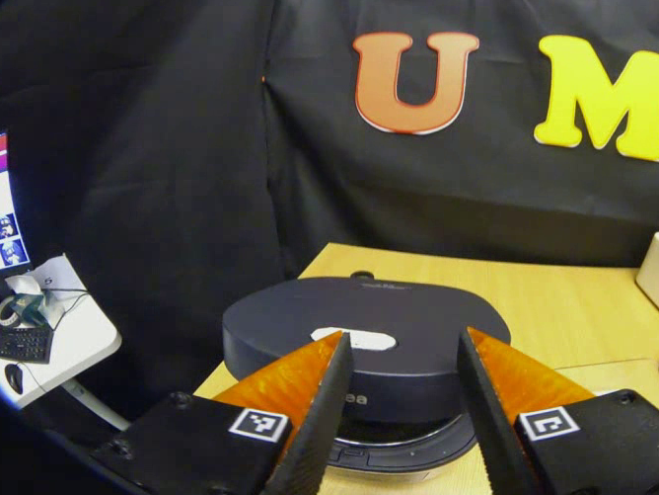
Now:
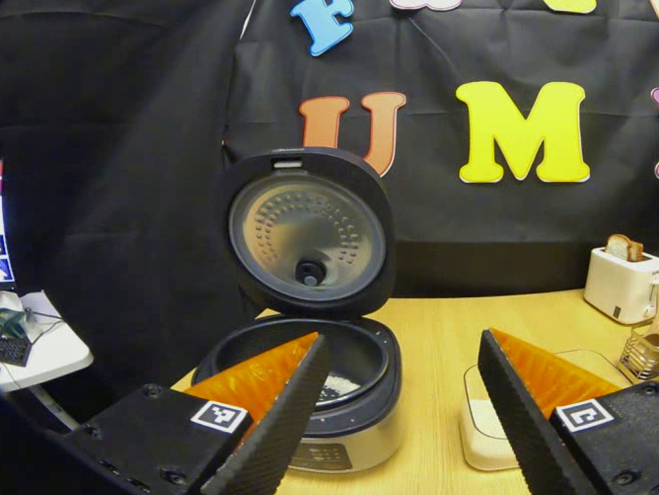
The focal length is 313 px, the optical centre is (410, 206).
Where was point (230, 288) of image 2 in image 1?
[267, 237]
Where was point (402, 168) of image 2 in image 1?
[470, 118]
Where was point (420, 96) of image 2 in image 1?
[497, 42]
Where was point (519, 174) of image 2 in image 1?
[598, 142]
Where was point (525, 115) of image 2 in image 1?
[612, 80]
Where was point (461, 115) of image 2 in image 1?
[542, 68]
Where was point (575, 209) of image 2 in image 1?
[648, 189]
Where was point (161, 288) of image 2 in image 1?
[192, 240]
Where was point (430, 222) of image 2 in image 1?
[496, 182]
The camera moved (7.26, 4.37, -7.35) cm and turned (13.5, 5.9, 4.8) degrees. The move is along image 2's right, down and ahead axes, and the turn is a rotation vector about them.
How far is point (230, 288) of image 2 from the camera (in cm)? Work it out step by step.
Same point in image 1: (267, 237)
Lens distortion: too large to triangulate
Estimated depth ≈ 84.9 cm
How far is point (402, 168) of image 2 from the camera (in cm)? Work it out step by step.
Same point in image 1: (470, 118)
Lens distortion: too large to triangulate
Estimated depth ≈ 77.7 cm
